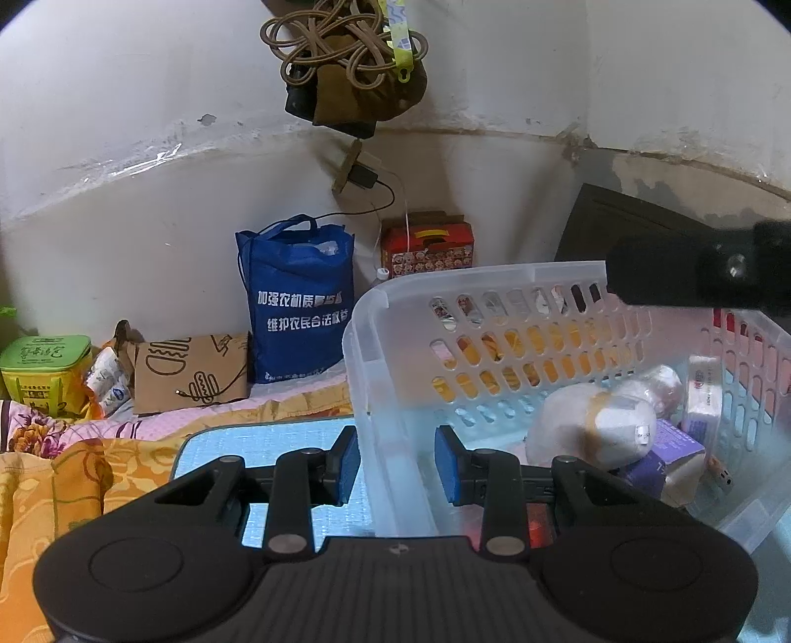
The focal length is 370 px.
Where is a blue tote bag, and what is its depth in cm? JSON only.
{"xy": [299, 302], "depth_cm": 77.7}
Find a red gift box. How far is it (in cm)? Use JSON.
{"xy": [428, 245], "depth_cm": 96.1}
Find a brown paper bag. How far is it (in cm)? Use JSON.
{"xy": [191, 374], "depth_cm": 79.4}
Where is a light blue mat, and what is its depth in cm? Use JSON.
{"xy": [277, 440], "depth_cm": 27.6}
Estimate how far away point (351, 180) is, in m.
0.808
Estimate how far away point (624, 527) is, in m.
0.056
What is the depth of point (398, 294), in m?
0.197
